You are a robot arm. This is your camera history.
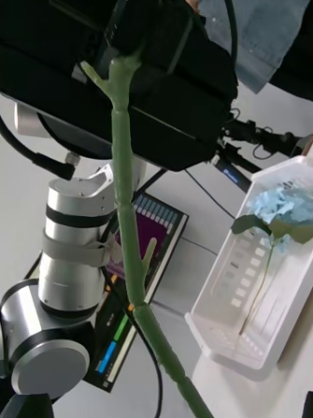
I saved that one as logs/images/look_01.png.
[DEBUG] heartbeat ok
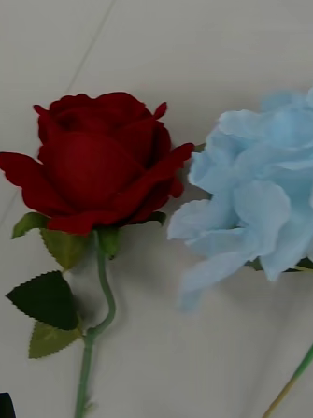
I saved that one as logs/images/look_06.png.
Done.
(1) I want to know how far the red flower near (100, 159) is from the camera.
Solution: Looks like 154 mm.
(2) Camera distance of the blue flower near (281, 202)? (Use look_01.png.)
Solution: Close to 695 mm.
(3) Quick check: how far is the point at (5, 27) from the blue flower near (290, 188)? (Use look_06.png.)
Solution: Looks like 215 mm.
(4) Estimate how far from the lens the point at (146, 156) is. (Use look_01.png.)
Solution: 175 mm.
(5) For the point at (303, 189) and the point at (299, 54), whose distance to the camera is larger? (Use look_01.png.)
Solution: The point at (299, 54) is the more distant one.
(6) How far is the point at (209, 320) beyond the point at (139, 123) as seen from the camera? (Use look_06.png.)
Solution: Estimated 57 mm.
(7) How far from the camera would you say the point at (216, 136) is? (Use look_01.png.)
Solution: Estimated at 183 mm.
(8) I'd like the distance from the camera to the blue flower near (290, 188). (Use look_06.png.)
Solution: I'd estimate 121 mm.
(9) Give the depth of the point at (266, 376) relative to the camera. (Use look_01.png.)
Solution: 553 mm.
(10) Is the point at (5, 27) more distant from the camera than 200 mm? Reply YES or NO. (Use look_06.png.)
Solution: YES
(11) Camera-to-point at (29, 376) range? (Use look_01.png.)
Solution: Estimated at 361 mm.
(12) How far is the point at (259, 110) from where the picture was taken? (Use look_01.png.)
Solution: I'd estimate 2439 mm.
